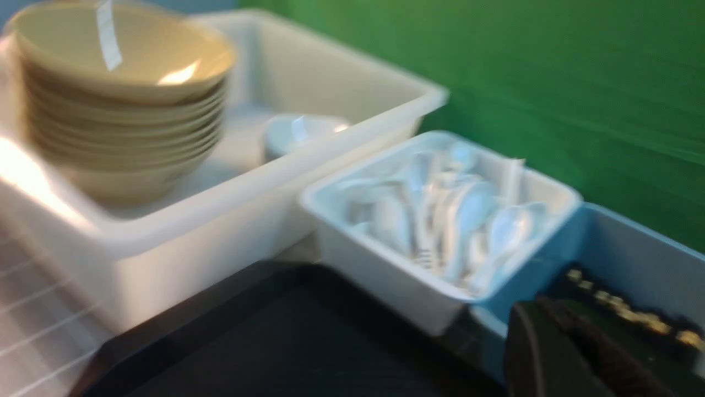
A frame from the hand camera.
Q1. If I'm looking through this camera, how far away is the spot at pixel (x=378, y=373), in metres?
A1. 0.457 metres.

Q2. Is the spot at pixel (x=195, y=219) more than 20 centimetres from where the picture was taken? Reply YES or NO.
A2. YES.

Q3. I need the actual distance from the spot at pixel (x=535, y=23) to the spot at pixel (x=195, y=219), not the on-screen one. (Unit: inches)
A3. 18.3 inches.

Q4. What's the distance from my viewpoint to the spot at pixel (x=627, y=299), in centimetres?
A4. 59.8 centimetres.

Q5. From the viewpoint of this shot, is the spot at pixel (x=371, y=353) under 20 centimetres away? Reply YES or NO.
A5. NO.

